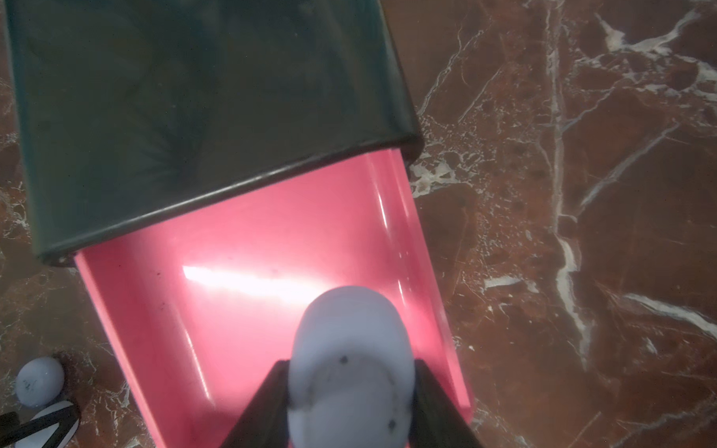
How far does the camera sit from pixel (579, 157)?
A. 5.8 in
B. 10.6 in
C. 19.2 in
B
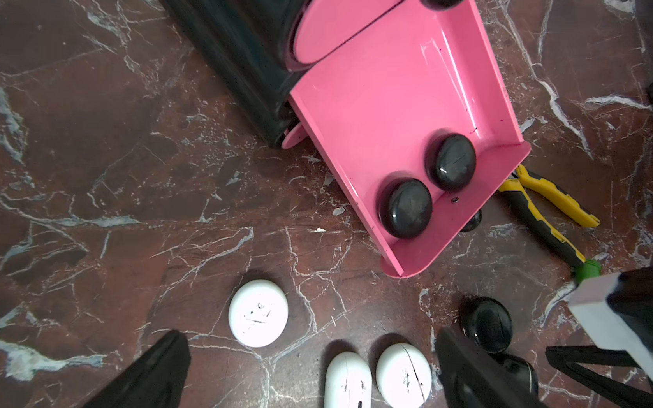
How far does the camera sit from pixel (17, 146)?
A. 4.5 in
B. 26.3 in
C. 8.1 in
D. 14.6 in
C
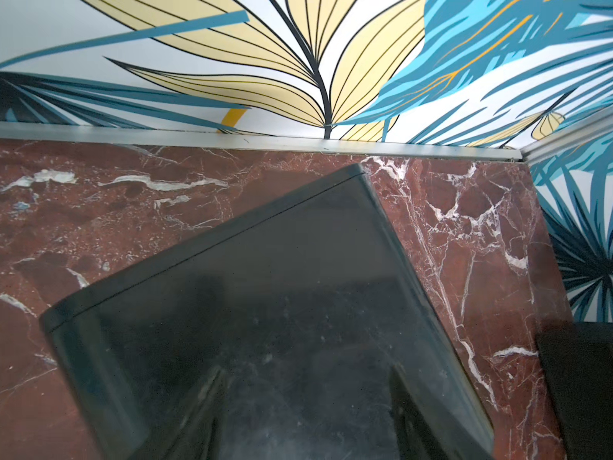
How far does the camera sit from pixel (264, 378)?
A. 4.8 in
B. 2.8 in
A
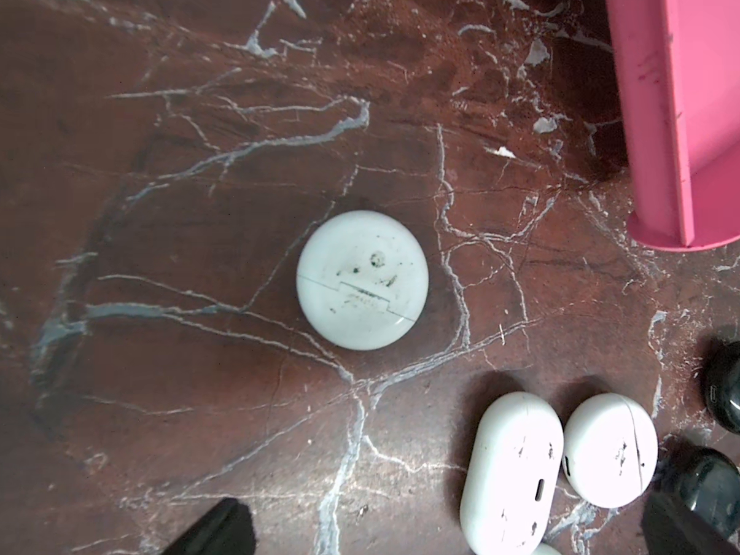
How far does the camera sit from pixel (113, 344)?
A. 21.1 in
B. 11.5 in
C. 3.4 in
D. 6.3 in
D
